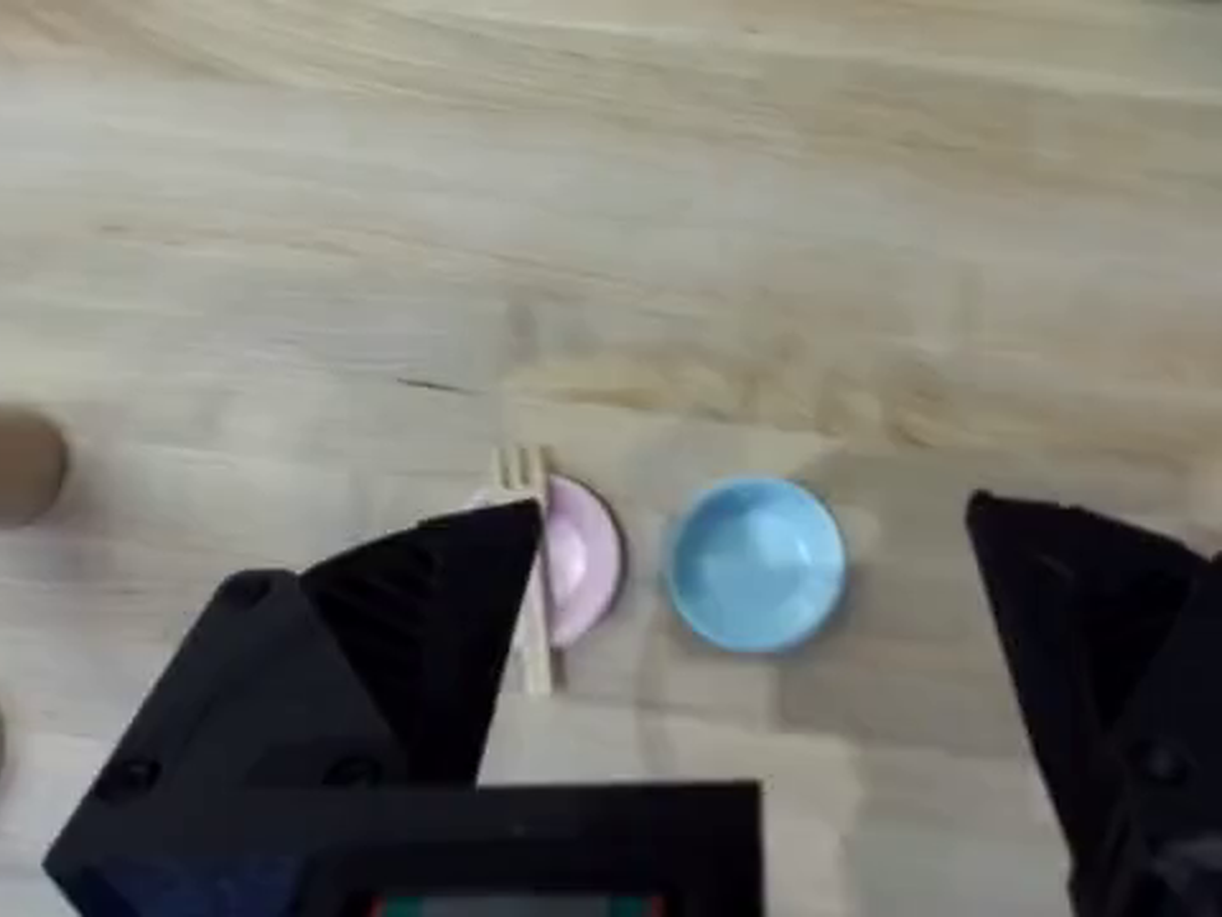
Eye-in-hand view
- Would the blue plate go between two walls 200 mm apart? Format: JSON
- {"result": true}
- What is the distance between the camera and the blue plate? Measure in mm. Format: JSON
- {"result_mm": 419}
